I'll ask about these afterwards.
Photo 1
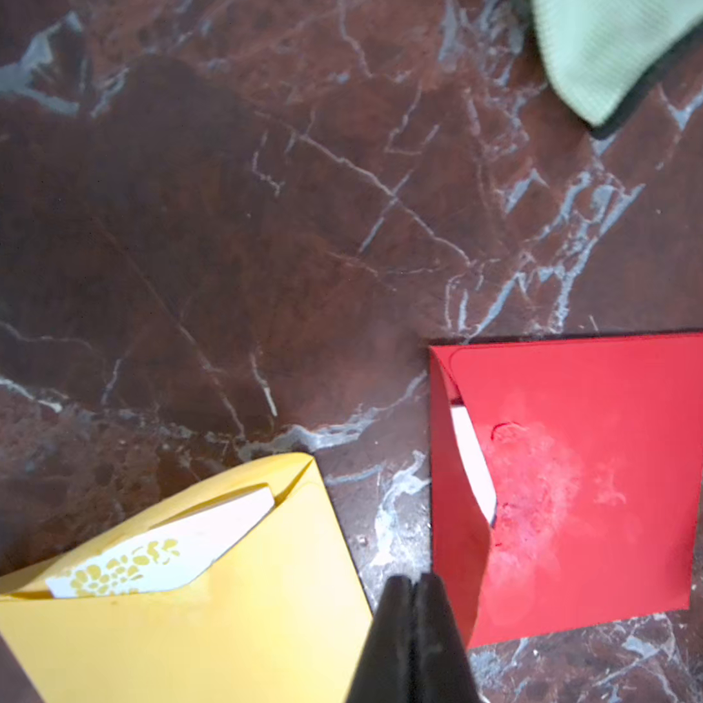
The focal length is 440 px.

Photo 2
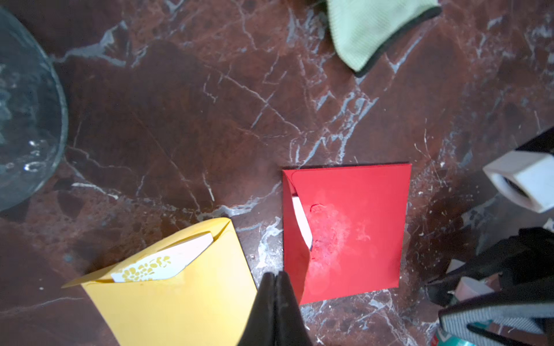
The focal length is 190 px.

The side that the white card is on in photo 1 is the left.
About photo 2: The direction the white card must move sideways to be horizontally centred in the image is right.
